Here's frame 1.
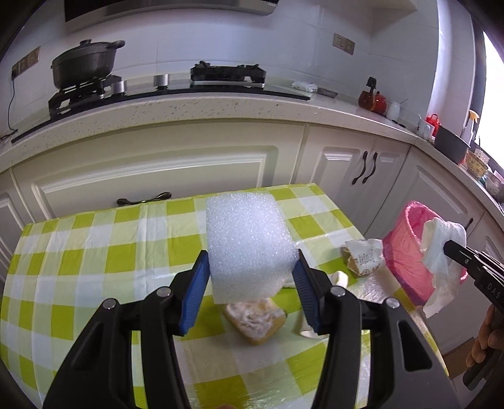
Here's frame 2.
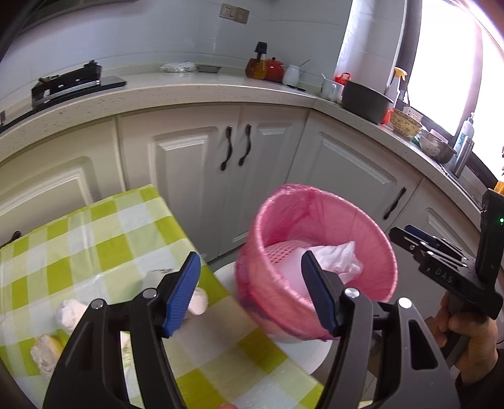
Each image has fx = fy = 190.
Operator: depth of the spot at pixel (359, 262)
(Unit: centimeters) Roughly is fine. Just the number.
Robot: 30
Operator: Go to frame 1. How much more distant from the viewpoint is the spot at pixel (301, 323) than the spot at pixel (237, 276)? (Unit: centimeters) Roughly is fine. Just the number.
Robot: 11
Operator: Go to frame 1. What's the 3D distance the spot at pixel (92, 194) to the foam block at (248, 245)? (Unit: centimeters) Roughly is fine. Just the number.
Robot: 41
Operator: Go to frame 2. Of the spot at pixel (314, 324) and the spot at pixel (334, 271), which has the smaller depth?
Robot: spot at pixel (314, 324)
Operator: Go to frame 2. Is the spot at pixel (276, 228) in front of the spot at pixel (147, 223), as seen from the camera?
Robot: no
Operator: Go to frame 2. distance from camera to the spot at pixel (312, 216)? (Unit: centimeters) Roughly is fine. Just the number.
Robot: 36
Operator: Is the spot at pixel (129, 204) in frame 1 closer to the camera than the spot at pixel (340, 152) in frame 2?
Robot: yes
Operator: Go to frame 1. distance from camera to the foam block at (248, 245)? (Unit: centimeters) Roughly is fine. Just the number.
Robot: 11
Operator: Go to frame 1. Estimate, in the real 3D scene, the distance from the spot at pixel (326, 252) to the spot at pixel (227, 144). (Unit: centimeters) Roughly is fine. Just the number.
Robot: 28
